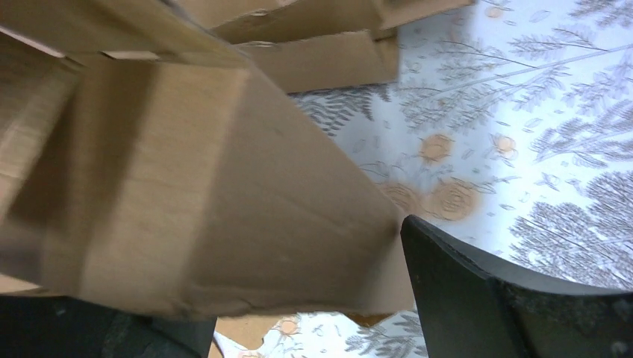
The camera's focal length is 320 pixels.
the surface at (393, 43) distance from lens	21.8 cm
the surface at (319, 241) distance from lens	9.3 cm
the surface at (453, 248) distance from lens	9.9 cm
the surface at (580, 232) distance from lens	19.8 cm
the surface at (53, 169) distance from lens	6.1 cm
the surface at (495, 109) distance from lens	22.2 cm
